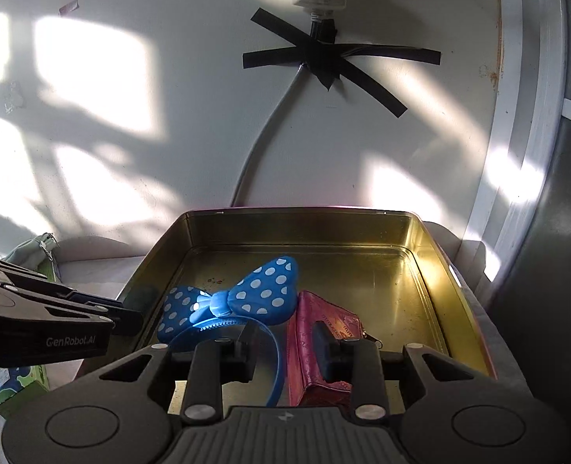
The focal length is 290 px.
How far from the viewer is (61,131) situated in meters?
0.29

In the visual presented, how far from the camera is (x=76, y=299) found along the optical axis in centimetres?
16.0

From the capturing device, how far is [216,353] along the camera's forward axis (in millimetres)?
83

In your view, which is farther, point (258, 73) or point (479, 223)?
point (479, 223)

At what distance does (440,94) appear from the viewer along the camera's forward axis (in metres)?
0.30

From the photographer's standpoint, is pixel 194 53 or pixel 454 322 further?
pixel 194 53

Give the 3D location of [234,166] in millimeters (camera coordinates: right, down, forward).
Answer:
(-63, -82, 351)

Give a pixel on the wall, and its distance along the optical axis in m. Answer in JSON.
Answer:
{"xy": [136, 146], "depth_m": 0.325}

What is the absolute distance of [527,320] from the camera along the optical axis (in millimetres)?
282

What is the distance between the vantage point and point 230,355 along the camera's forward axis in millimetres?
91

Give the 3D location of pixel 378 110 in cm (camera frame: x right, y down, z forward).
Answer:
(11.0, -14.9, 31.7)

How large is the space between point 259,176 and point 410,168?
0.659 feet

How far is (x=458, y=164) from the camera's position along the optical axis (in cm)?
35.7

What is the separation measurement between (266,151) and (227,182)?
0.06 m

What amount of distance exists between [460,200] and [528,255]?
5.44 inches

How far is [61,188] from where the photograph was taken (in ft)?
1.12

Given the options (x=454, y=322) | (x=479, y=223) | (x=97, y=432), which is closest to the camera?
(x=97, y=432)

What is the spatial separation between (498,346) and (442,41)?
0.36 meters

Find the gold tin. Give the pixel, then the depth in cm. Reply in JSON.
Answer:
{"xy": [433, 256], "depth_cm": 28.5}
